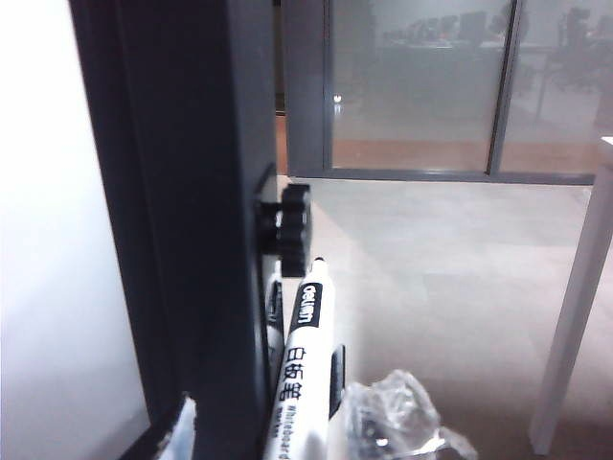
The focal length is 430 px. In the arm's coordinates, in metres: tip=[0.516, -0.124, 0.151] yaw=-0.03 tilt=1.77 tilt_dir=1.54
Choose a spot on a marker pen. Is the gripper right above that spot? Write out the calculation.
Marker pen: at (306, 369)
Where the gripper would land: (271, 398)
Error right in the picture: about 0.007 m
Error up in the picture: about 0.019 m
Picture right, in the arm's axes = (cos(yaw), sin(yaw)) = (cos(-0.03), sin(-0.03)) = (1.000, -0.030)
Picture up, in the arm's axes = (-sin(yaw), cos(yaw)) = (0.030, 1.000)
Move = error right * picture right + error up * picture up = 0.007 * (1.000, -0.030) + 0.019 * (0.030, 1.000) = (0.008, 0.019) m
Goal = tip + move = (0.516, -0.124) + (0.008, 0.019) = (0.524, -0.105) m
Distance to move = sqrt(0.008^2 + 0.019^2) = 0.021 m
Lined up (within 0.02 m)? 0.021 >= 0.02, so no
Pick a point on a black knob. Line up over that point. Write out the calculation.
Black knob: at (290, 230)
Where the gripper would land: (271, 398)
Error right in the picture: about 0.005 m
Error up in the picture: about 0.010 m
Picture right, in the arm's axes = (cos(yaw), sin(yaw)) = (cos(-0.03), sin(-0.03)) = (1.000, -0.030)
Picture up, in the arm's axes = (-sin(yaw), cos(yaw)) = (0.030, 1.000)
Move = error right * picture right + error up * picture up = 0.005 * (1.000, -0.030) + 0.010 * (0.030, 1.000) = (0.005, 0.010) m
Goal = tip + move = (0.516, -0.124) + (0.005, 0.010) = (0.521, -0.114) m
Distance to move = sqrt(0.005^2 + 0.010^2) = 0.011 m
Already lined up (within 0.02 m)? 0.011 < 0.02, so yes
